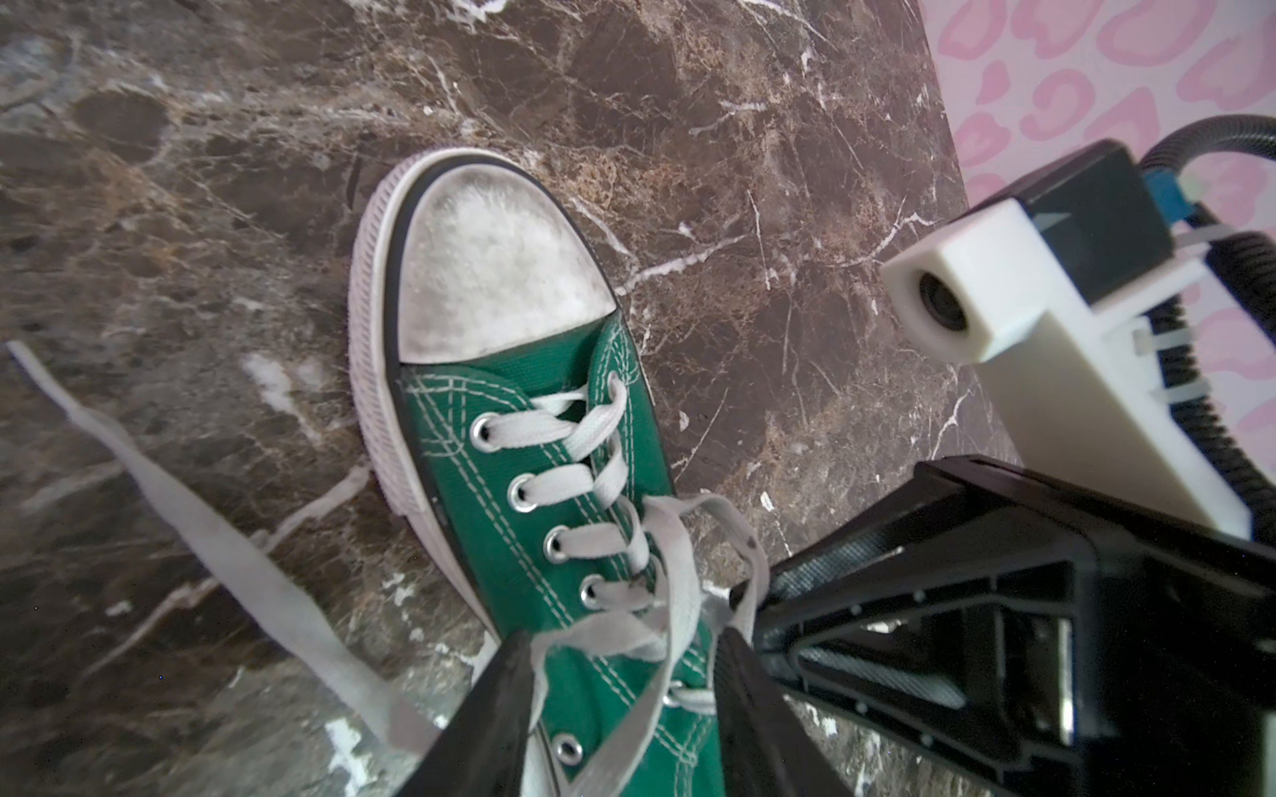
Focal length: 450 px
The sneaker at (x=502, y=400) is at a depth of 11.5 cm.
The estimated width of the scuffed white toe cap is 5.3 cm.
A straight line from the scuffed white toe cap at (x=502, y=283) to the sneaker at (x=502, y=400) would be 2.9 cm long.
